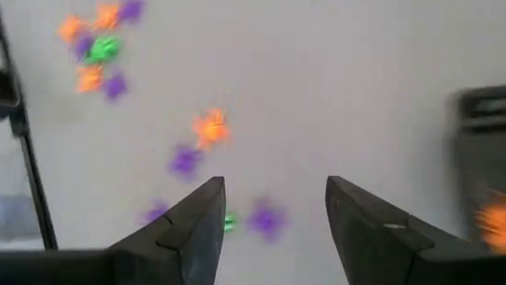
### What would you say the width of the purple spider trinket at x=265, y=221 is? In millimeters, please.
Approximately 25 millimetres

